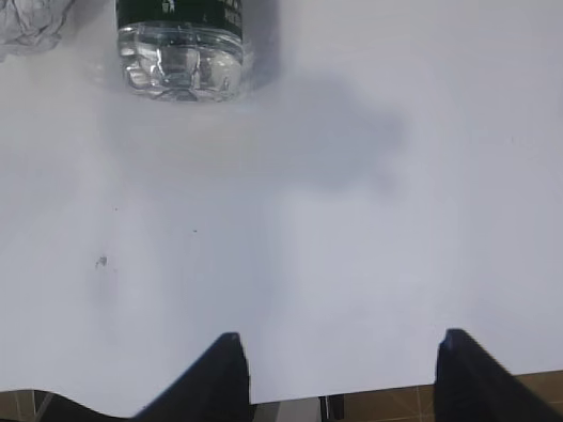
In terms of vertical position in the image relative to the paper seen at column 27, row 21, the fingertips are further down.
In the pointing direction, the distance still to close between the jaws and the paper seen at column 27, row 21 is 18.9 cm.
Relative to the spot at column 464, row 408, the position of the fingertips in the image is higher.
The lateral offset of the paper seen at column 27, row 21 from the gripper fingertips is 15.2 cm to the left.
